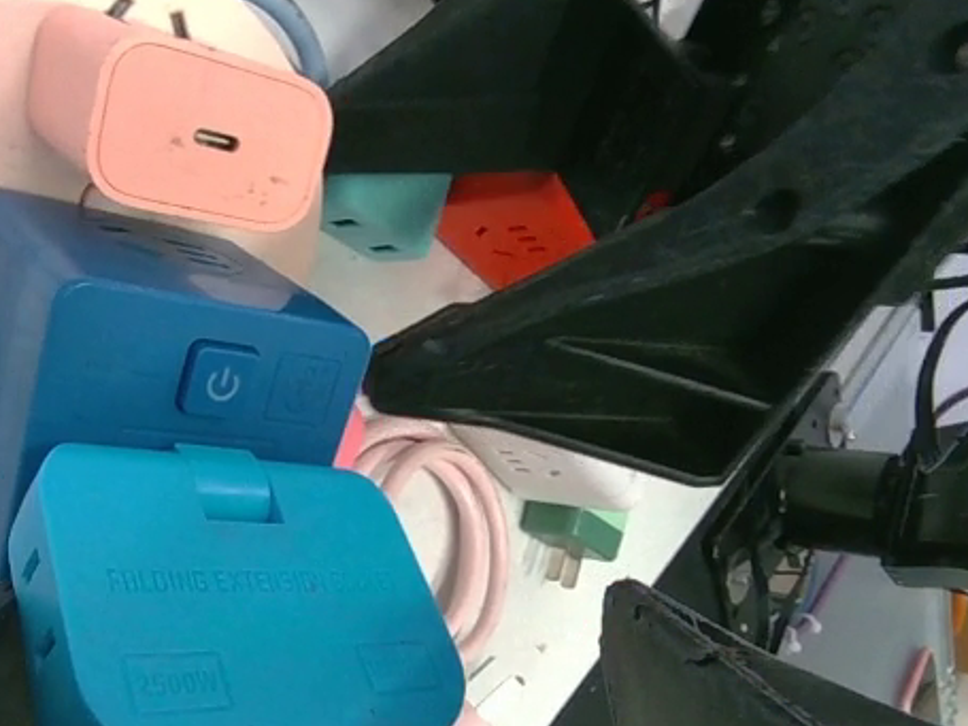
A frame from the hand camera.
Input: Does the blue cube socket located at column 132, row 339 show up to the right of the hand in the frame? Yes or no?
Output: No.
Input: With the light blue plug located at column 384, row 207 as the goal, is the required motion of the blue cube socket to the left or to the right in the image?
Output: Right.
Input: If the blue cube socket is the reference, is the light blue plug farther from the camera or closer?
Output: Farther.
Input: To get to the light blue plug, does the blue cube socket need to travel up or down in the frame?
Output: Up.
